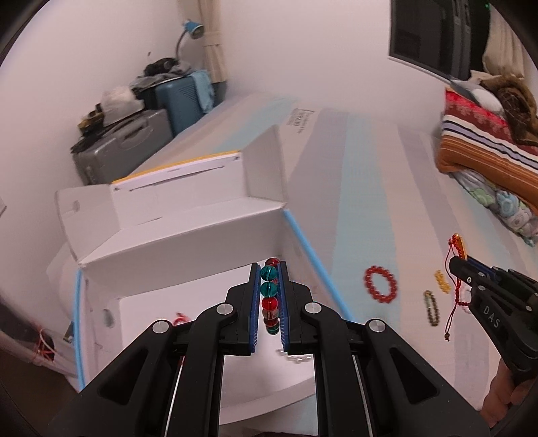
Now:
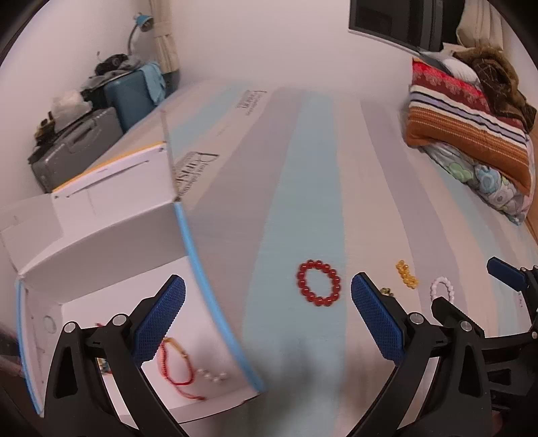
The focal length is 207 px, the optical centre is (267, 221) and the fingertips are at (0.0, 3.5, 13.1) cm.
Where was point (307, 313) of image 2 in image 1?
[373, 308]
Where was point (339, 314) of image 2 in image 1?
[396, 310]
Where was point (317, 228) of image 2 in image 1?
[376, 240]
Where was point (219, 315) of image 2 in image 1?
[342, 301]
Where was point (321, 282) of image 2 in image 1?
[382, 284]
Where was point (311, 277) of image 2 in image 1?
[375, 280]
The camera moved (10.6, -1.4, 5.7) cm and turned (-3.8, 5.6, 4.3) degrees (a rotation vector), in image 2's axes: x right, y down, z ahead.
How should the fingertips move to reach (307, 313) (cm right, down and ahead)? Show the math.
Match in image 1: (373, 308)
Lens distortion: too large to triangulate
Depth by eye ≈ 26.8 cm
Right of the camera ≈ 5.7 cm
Down from the camera ≈ 13.0 cm
From the fingertips = (right, down, depth) - fingertips = (5.7, 13.0, 26.8) - (0.0, 3.5, 13.1) = (5.7, 9.5, 13.7) cm
Would closing now pinch that exact spot? no
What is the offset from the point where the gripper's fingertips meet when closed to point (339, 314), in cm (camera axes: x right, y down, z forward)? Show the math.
Match in image 1: (396, 310)
Lens distortion: too large to triangulate
Depth by eye ≈ 26.6 cm
Right of the camera ≈ 10.5 cm
Down from the camera ≈ 13.5 cm
From the fingertips = (right, down, depth) - fingertips = (10.5, 13.5, 26.6) - (0.0, 3.5, 13.1) = (10.5, 10.0, 13.5) cm
Would closing now pinch that exact spot? no
